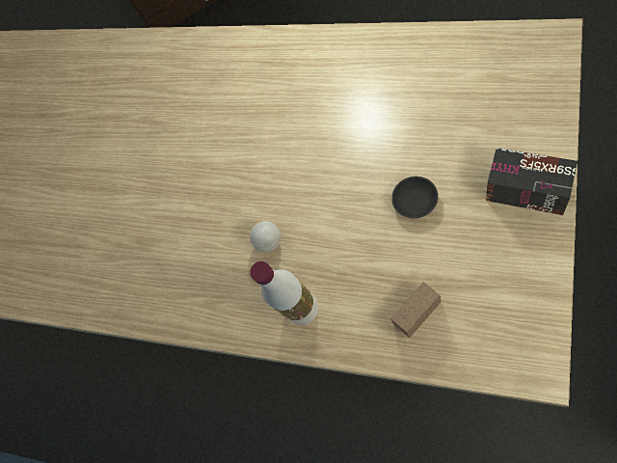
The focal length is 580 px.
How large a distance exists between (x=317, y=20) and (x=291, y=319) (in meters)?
1.424

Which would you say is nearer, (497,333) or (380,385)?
(497,333)

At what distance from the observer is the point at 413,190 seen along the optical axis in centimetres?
104.8

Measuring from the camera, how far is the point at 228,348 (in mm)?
1035

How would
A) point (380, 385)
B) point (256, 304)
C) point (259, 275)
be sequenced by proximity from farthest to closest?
1. point (380, 385)
2. point (256, 304)
3. point (259, 275)

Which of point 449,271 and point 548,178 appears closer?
point 548,178

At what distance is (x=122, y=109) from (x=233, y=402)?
880 mm

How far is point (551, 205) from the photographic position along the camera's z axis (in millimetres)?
949

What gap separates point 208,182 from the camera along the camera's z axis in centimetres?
116.5

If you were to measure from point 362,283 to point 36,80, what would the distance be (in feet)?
3.079

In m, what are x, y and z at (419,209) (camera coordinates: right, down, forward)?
(0.197, -0.038, 1.032)

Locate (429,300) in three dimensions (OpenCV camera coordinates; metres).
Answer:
(0.192, 0.109, 0.927)

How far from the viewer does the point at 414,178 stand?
1041 millimetres

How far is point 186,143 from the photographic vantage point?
3.977 feet

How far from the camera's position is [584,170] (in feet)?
5.454

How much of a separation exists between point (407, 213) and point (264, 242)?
25.7 cm

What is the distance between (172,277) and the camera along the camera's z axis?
1.113 metres
